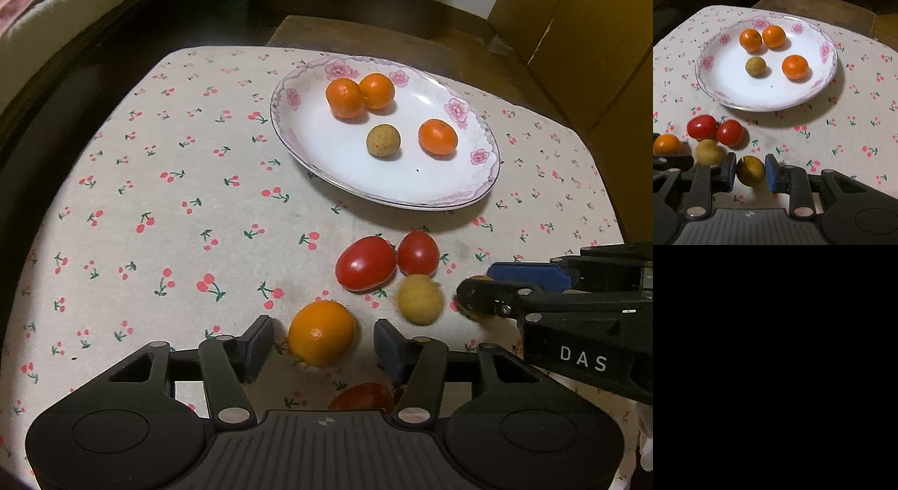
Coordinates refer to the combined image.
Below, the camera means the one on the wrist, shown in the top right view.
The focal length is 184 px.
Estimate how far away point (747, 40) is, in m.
0.247
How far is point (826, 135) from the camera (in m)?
0.188
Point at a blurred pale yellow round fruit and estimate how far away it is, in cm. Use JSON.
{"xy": [708, 152], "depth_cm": 17.6}
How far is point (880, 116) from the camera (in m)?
0.183
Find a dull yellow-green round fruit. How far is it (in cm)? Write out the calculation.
Pixel: (750, 170)
Edge pixels: (750, 155), (750, 187)
Size in the image = 187 - 155 = 32 px
Actual size ≈ 2.5 cm
Distance = focal length · actual size / size in the image = 184 · 2.5 / 32 = 14.4 cm
